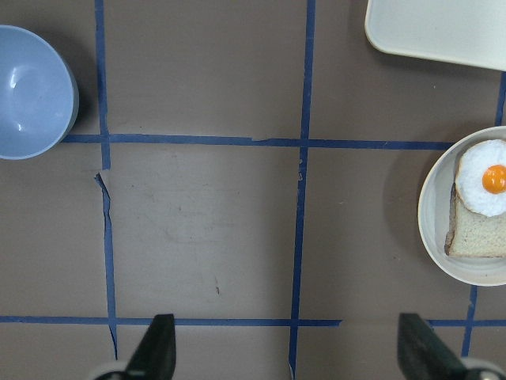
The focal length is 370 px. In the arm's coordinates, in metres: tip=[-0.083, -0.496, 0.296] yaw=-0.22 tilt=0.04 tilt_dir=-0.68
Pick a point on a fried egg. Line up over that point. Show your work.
Fried egg: pixel (480, 178)
Going straight down, the gripper lands at: (257, 205)
Gap right in the picture ≈ 0.265 m
Gap up in the picture ≈ 0.031 m
Picture right, in the arm's axes = (cos(yaw), sin(yaw)) = (cos(-0.22), sin(-0.22)) = (0.976, -0.218)
Picture up, in the arm's axes = (-sin(yaw), cos(yaw)) = (0.218, 0.976)
Move = gap right · picture right + gap up · picture up = 0.265 · (0.976, -0.218) + 0.031 · (0.218, 0.976) = (0.265, -0.028) m
Goal = tip + move = (-0.083, -0.496) + (0.265, -0.028) = (0.182, -0.524) m
Distance to move = √(0.265² + (-0.028)²) = 0.266 m
Lined up before moving (within 0.02 m)? 0.266 ≥ 0.02, so no
